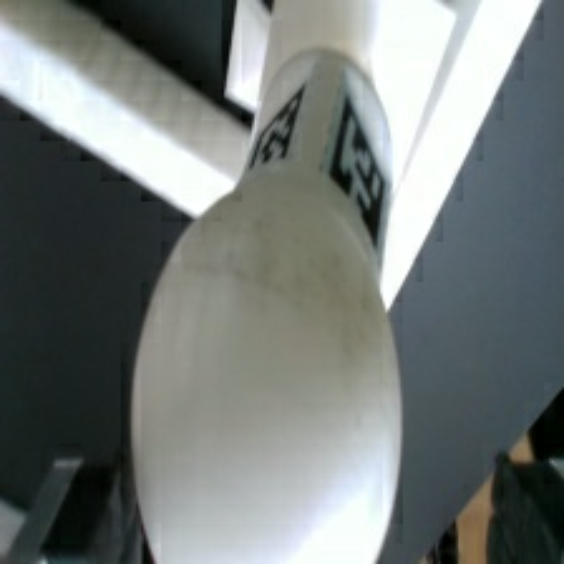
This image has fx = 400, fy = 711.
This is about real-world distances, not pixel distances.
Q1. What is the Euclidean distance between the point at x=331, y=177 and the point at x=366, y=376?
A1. 0.026 meters

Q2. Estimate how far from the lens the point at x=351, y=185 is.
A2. 0.095 meters

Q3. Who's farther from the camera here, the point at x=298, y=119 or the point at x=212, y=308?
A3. the point at x=298, y=119

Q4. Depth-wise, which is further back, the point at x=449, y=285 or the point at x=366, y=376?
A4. the point at x=449, y=285

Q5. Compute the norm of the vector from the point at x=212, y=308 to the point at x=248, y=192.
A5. 0.019 meters

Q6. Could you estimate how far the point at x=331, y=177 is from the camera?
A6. 0.086 meters

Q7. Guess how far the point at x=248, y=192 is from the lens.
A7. 0.084 meters

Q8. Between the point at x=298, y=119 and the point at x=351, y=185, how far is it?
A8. 0.020 meters

